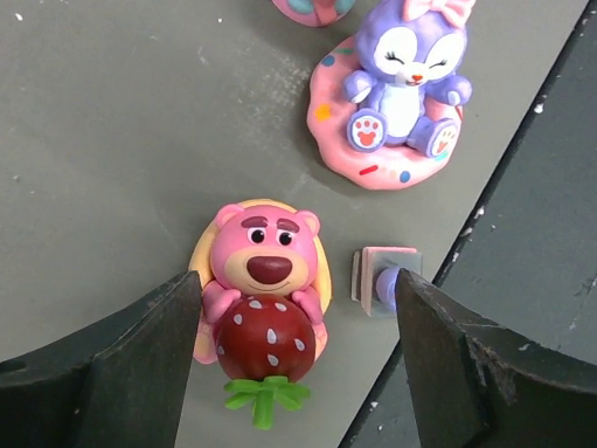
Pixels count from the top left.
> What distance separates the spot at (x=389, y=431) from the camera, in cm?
19 cm.
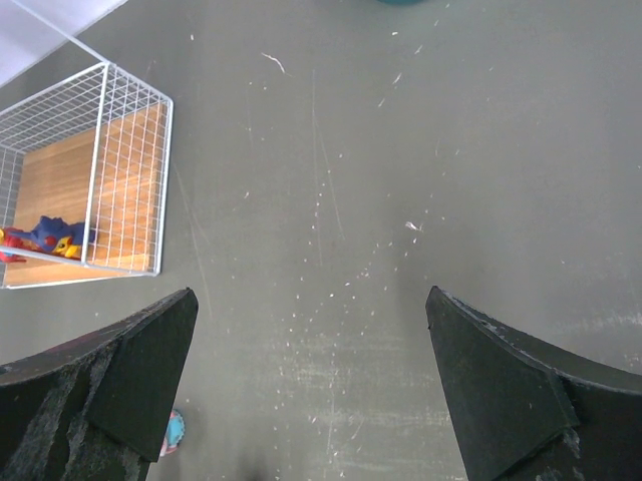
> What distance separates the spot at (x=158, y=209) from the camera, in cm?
42 cm.
